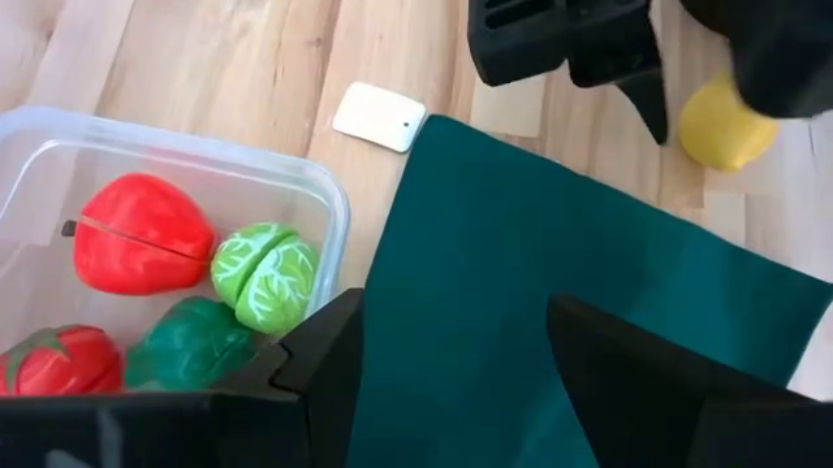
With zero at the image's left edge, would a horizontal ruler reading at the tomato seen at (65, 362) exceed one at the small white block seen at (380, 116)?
No.
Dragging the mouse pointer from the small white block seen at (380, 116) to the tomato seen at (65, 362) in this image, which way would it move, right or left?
Left.
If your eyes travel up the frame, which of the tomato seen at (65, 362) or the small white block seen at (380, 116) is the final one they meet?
The small white block.
